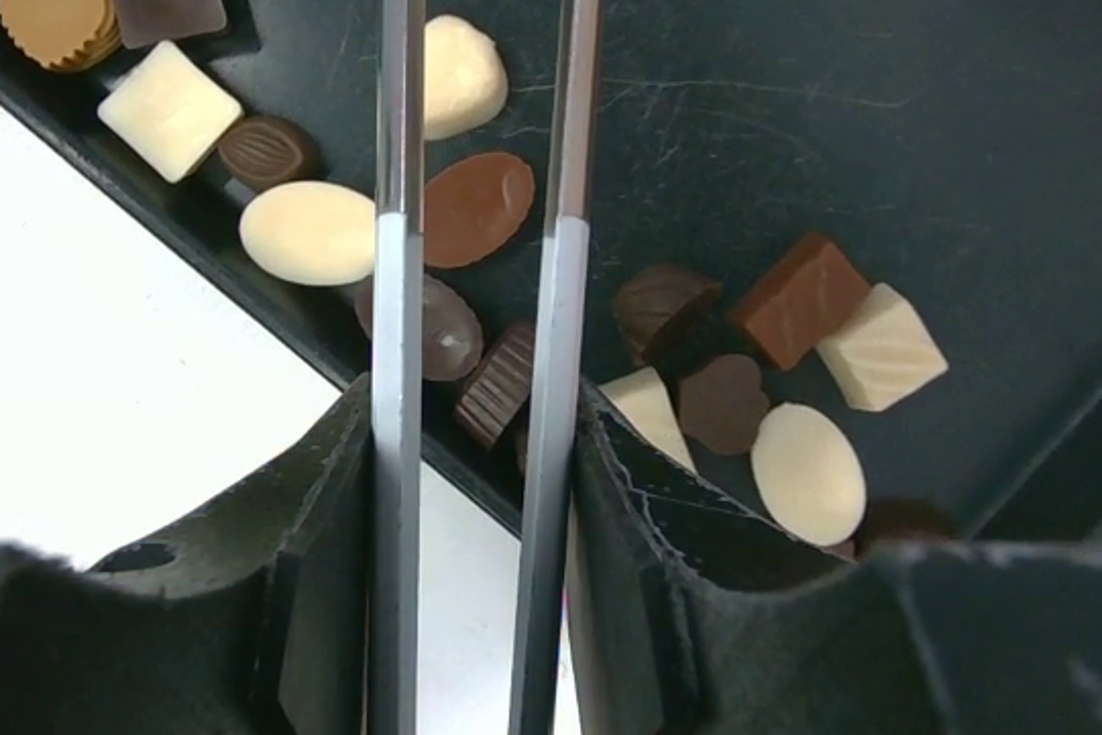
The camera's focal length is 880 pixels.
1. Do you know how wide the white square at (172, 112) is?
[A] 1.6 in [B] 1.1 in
B
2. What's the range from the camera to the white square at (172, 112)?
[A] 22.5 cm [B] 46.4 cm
A
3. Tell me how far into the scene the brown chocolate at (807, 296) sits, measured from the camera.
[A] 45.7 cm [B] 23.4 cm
B
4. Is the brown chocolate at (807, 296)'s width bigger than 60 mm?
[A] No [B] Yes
A
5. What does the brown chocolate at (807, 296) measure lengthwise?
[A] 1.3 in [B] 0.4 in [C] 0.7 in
A
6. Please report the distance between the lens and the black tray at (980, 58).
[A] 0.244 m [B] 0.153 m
A
